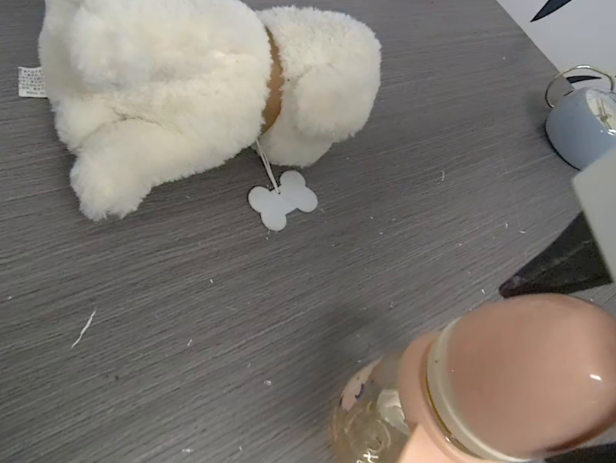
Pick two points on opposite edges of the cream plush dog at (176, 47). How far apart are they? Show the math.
Actual size ≈ 19.0 cm
Opposite edges: (44, 84), (319, 9)
Apparent size = √((319 - 44)² + (84 - 9)²) = 285 px
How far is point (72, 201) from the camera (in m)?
0.32
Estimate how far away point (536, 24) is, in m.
0.76
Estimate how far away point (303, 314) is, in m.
0.34
